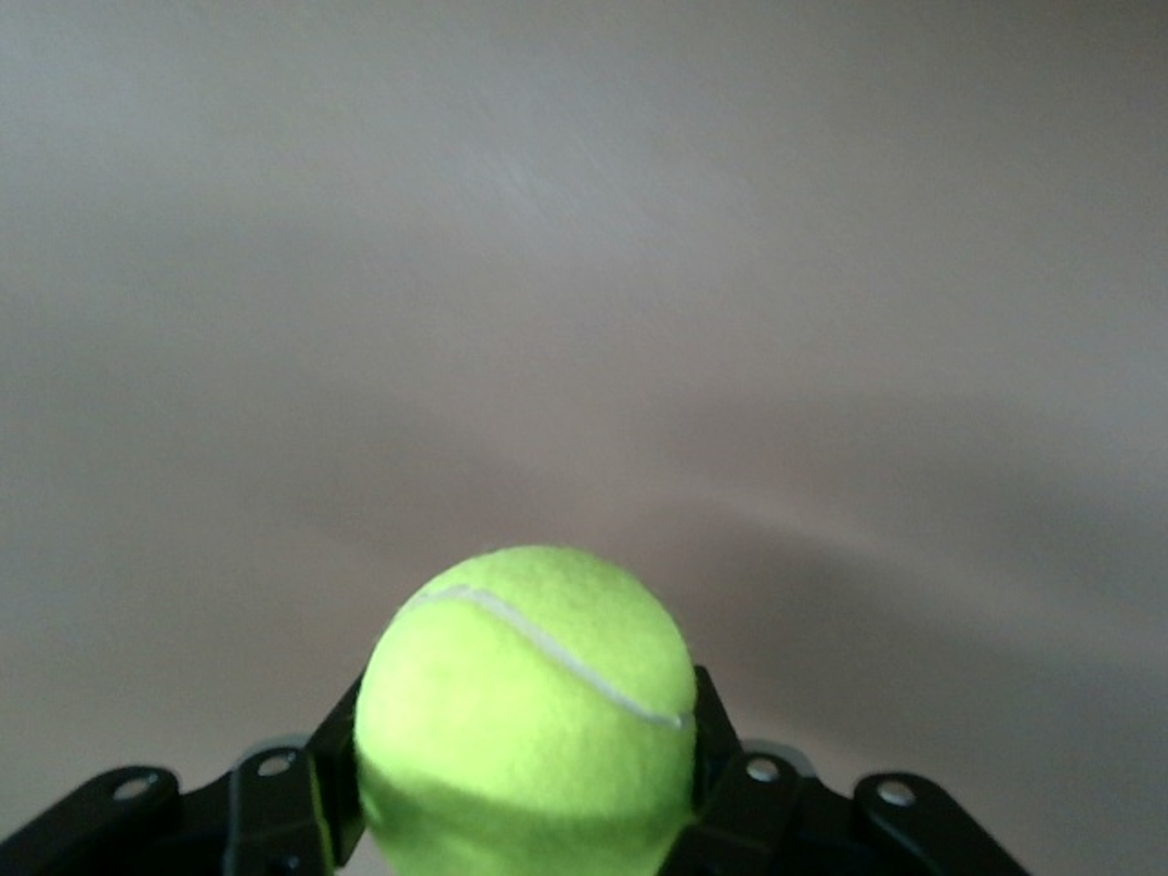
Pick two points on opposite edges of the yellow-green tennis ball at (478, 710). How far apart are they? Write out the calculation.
True span ~ 6.2 cm
Edge pixels: (356, 710), (692, 710)
Span in pixels = 692 - 356 = 336 px
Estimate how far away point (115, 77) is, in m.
0.292
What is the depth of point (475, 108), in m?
0.258
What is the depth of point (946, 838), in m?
0.095
